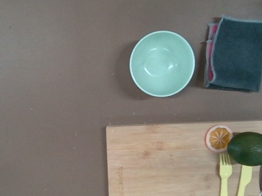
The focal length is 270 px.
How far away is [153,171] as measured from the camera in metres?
0.559

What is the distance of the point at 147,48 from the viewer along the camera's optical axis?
1.708ft

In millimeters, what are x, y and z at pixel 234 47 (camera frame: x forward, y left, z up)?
(543, -201, 97)

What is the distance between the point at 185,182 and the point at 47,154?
30.2 centimetres

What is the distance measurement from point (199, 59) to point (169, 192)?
290 mm

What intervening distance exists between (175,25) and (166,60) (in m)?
0.075

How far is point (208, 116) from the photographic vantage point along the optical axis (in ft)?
1.874

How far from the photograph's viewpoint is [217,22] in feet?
1.804

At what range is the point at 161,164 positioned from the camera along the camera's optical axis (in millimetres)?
559

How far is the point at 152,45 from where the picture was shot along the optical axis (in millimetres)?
522

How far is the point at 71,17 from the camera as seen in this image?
529 mm

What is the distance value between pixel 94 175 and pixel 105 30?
30.9 centimetres

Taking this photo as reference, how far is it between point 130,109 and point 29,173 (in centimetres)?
26.0

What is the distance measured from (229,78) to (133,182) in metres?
0.288

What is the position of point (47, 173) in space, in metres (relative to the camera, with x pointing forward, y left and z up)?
(0.553, 0.182, -0.165)

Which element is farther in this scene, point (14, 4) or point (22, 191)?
point (22, 191)

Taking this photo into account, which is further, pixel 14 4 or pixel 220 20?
pixel 220 20

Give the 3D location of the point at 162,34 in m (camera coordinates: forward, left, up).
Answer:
(0.502, -0.056, 0.115)

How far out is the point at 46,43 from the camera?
0.529 meters

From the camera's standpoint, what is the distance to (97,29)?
0.536 metres
